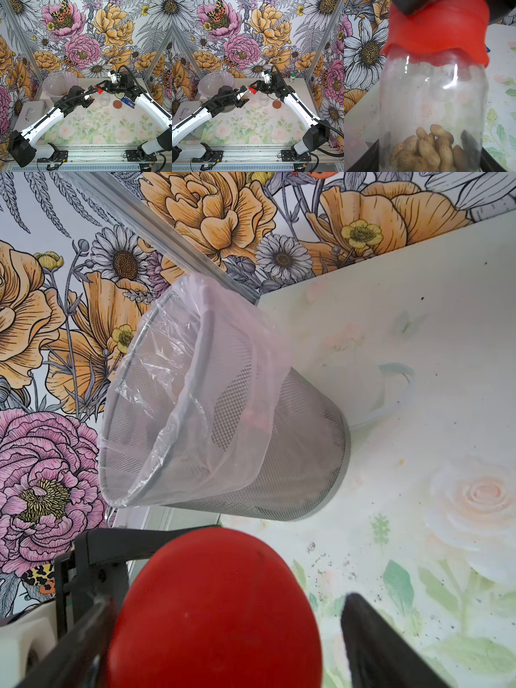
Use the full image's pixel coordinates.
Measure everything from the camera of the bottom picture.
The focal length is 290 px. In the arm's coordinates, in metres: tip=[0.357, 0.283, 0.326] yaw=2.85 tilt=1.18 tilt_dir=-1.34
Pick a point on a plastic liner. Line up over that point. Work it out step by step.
Plastic liner: at (226, 422)
Going straight down, the gripper lands at: (230, 606)
Offset right in the image: about -0.095 m
Offset up in the image: about 0.134 m
Image right, in the arm's axes = (cos(yaw), sin(yaw)) = (cos(2.85), sin(2.85)) = (-0.958, 0.287)
Image up, in the arm's axes = (-sin(yaw), cos(yaw)) = (-0.287, -0.958)
Move = offset right * image right + offset up * image up = -0.095 * (-0.958, 0.287) + 0.134 * (-0.287, -0.958) = (0.053, -0.156) m
Target = tip + move = (0.357, 0.283) + (0.053, -0.156) = (0.410, 0.127) m
Length of the move = sqrt(0.053^2 + (-0.156)^2) = 0.165 m
Lined up before moving (within 0.02 m)? 0.165 >= 0.02, so no
